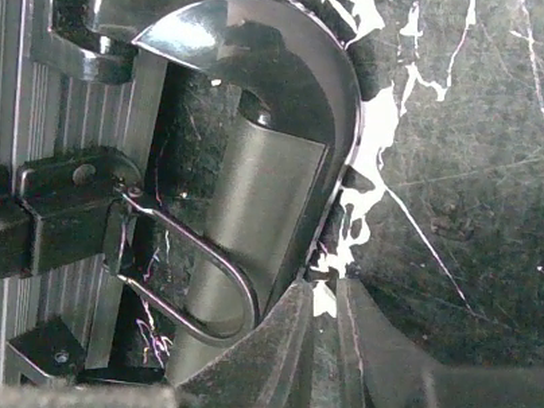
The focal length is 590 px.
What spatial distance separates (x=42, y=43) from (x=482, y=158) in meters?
0.093

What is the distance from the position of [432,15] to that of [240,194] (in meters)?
0.058

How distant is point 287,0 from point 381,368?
0.076 meters

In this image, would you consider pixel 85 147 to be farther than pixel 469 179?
Yes

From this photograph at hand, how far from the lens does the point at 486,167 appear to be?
0.121 meters

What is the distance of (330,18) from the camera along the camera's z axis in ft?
0.446

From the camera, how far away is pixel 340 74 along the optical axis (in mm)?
124

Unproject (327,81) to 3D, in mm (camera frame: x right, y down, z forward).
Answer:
(12, -26, 123)

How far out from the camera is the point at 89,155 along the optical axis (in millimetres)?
151

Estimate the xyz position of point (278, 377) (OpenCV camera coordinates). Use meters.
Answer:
(0.001, 0.026, 0.088)

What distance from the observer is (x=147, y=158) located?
6.77 inches

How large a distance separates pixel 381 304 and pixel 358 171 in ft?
0.115

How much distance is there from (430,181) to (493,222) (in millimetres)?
17

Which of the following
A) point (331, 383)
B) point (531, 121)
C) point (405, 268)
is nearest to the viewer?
point (531, 121)

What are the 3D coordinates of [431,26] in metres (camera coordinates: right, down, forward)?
(0.034, -0.037, 0.121)

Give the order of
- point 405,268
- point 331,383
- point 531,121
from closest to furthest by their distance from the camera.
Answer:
1. point 531,121
2. point 405,268
3. point 331,383

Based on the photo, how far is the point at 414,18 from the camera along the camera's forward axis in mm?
123

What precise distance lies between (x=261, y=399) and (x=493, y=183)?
7.2 cm

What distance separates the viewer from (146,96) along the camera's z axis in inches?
6.22

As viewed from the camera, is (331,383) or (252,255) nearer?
(252,255)

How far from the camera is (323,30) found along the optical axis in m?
0.121

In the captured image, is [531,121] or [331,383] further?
[331,383]

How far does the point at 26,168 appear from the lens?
0.140 meters
